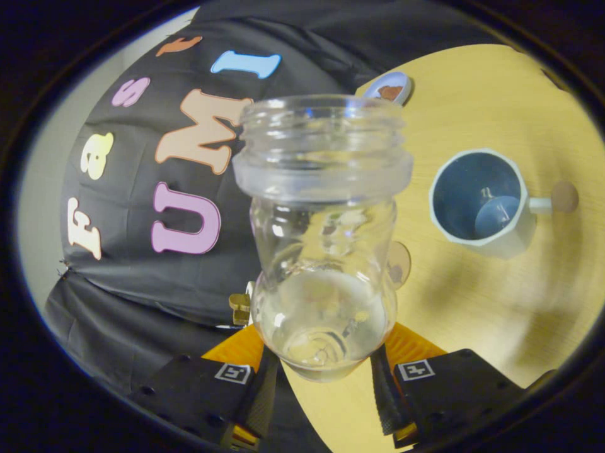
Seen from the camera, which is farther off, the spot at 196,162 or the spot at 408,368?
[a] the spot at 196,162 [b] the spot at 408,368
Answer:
a
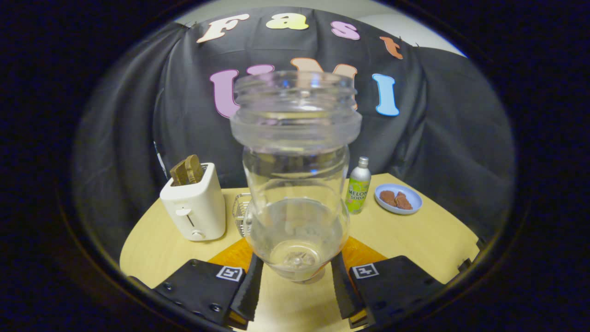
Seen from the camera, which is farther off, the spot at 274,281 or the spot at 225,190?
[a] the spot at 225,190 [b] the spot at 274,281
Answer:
a
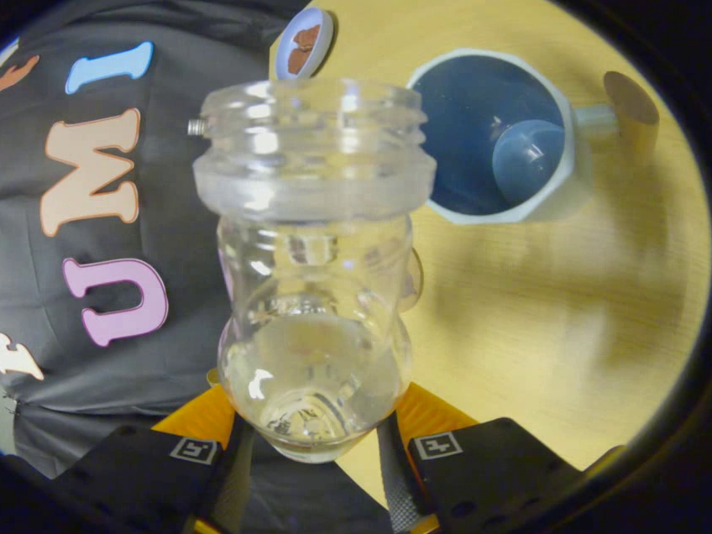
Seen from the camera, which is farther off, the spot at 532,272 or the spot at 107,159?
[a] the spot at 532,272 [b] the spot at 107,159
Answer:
b
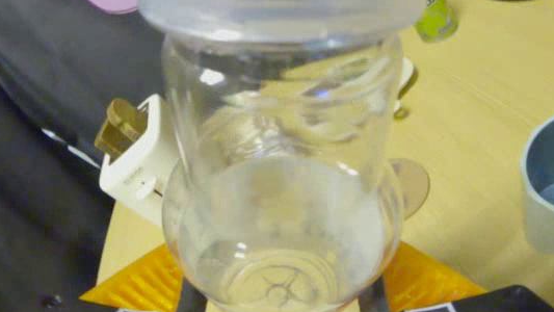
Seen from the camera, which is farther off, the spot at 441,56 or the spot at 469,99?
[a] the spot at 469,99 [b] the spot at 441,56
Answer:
b
